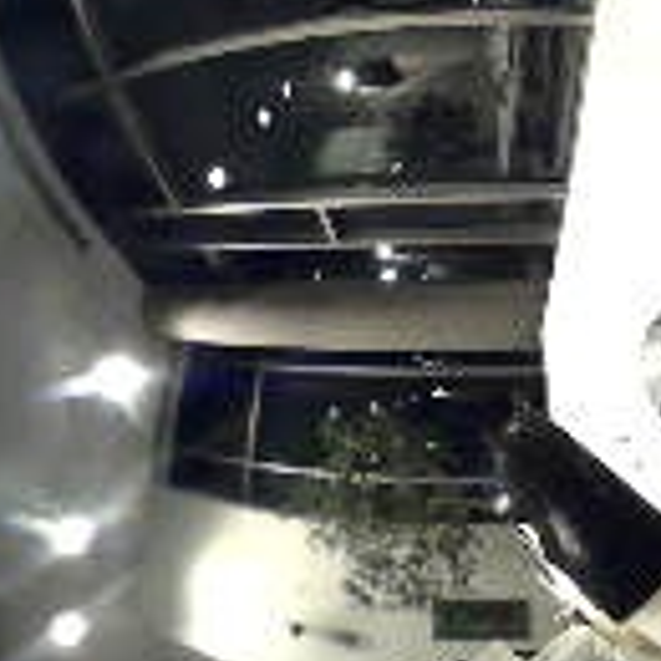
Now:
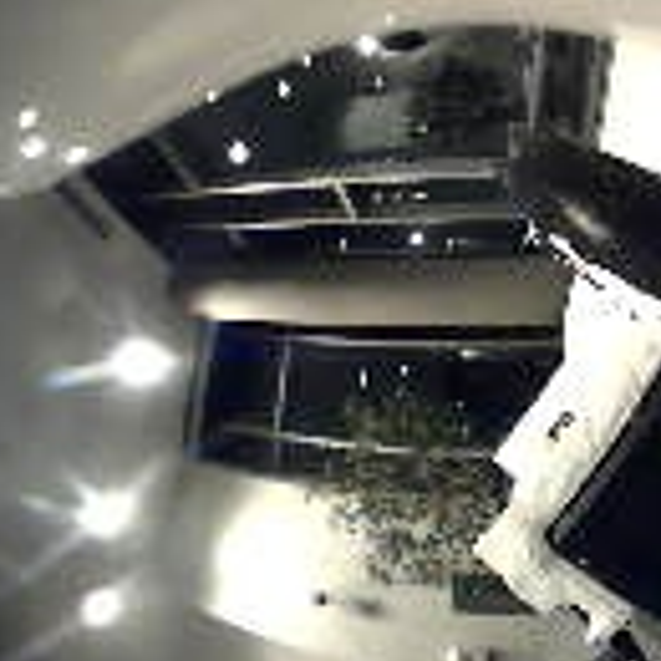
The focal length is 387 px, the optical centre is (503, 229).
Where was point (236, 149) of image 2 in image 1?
[215, 174]
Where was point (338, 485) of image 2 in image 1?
[315, 510]
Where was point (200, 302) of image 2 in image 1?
[173, 323]
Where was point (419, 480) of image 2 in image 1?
[399, 504]
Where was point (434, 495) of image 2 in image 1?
[414, 521]
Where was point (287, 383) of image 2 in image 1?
[260, 410]
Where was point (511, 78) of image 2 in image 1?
[485, 114]
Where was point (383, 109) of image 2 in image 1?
[362, 141]
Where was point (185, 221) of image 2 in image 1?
[161, 240]
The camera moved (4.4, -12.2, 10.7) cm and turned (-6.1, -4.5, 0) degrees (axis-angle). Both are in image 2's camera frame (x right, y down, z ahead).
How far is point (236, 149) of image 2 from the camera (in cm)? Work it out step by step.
In image 1: (215, 174)
Lens distortion: too large to triangulate
Depth ≈ 288.0 cm
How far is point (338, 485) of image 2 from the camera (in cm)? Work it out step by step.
In image 1: (315, 510)
Lens distortion: too large to triangulate
Depth ≈ 208.2 cm
